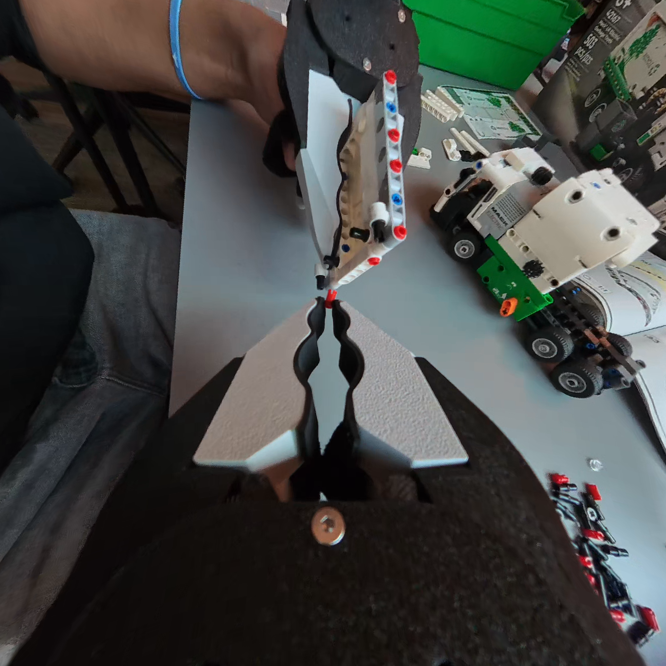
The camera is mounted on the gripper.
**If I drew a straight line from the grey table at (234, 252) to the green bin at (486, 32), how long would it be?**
49.8 cm

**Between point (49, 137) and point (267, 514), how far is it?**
163.8 cm

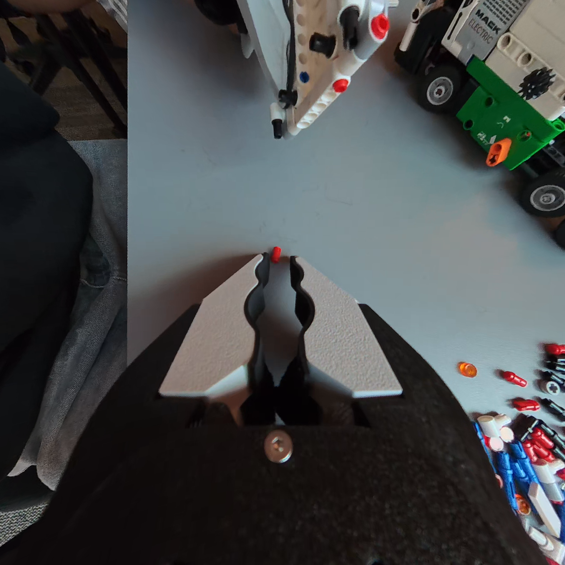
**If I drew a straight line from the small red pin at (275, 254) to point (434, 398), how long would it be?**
11.2 cm

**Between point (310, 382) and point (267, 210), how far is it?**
12.5 cm

